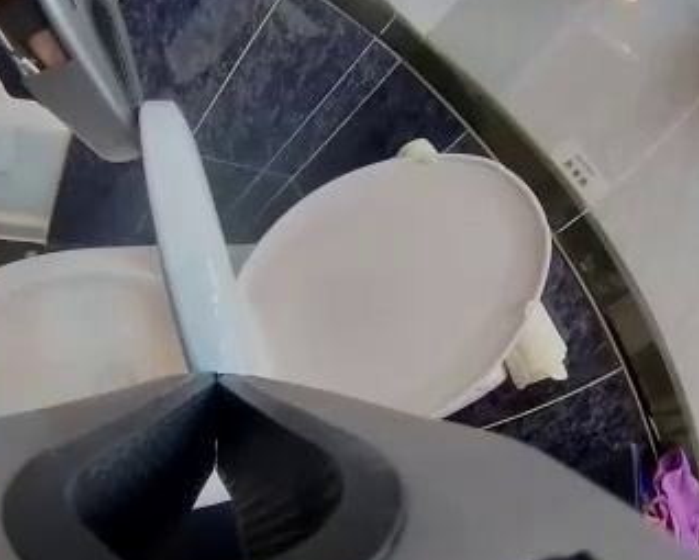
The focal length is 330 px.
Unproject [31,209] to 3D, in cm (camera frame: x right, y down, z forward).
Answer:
(-73.6, -13.8, 53.2)

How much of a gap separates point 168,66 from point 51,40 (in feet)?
1.50

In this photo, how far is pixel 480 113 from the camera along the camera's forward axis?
23.10 inches

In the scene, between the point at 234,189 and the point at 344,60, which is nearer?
the point at 344,60

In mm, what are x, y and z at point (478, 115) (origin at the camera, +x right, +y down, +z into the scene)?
(253, -286, 590)

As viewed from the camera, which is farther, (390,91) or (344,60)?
(390,91)

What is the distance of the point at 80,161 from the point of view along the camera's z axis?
18.67 inches

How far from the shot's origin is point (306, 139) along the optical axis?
75.6 cm

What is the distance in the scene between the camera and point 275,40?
472 millimetres

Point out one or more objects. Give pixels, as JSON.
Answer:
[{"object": "bowl", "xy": [31, 337]}]

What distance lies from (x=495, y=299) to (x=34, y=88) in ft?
1.51

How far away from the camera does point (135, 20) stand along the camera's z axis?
31.1 centimetres

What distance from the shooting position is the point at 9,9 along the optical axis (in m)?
0.05

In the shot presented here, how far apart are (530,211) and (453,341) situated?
17.4cm

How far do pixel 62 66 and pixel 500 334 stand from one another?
17.92 inches

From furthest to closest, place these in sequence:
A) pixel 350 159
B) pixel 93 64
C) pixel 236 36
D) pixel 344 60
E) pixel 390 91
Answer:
pixel 350 159
pixel 390 91
pixel 344 60
pixel 236 36
pixel 93 64

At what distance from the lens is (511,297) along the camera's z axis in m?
0.41

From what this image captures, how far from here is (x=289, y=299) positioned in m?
0.53
